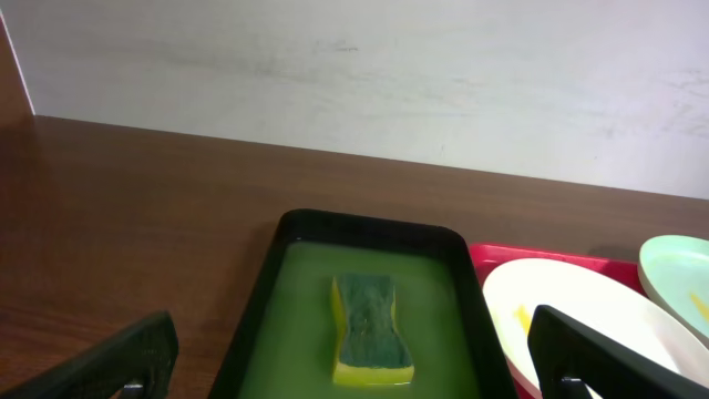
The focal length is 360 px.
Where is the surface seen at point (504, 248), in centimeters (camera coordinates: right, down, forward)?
(17.0, 5.5, 40.8)

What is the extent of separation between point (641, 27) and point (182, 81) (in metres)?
0.705

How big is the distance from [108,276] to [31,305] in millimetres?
53

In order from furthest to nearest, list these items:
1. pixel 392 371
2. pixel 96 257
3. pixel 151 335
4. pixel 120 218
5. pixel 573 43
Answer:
pixel 573 43, pixel 120 218, pixel 96 257, pixel 392 371, pixel 151 335

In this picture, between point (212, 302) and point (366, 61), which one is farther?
point (366, 61)

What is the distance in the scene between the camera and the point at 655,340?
1.063ft

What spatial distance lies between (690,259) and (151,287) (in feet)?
1.924

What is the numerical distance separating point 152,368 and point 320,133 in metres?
0.553

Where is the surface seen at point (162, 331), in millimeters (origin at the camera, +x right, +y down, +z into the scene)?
(-48, 33, 89)

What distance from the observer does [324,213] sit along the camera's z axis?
38.1cm

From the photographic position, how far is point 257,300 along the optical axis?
0.909 feet

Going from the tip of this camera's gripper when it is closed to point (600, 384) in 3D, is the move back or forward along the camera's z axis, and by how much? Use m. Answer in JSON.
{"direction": "back", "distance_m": 0.026}

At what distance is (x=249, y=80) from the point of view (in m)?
0.577

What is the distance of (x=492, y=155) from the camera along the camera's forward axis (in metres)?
0.626

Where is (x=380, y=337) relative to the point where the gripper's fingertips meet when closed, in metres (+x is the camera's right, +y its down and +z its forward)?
(0.020, 0.068, 0.173)

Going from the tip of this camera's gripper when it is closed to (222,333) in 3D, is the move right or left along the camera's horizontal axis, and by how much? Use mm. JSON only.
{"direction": "left", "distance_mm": 105}

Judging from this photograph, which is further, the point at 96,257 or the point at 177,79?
the point at 177,79

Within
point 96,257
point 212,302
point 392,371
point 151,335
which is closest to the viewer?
point 151,335

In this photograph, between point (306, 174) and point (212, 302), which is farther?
point (306, 174)

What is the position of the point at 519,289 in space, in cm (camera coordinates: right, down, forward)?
(16.4, 8.9, 35.8)

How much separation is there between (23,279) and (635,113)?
0.818 meters

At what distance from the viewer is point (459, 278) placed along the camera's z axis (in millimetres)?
354

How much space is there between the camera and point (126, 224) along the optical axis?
38.7 centimetres

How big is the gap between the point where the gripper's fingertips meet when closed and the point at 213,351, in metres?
0.219

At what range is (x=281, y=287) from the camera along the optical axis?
0.329m

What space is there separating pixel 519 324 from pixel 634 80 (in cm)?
47.4

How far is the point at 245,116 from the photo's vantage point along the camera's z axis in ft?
1.985
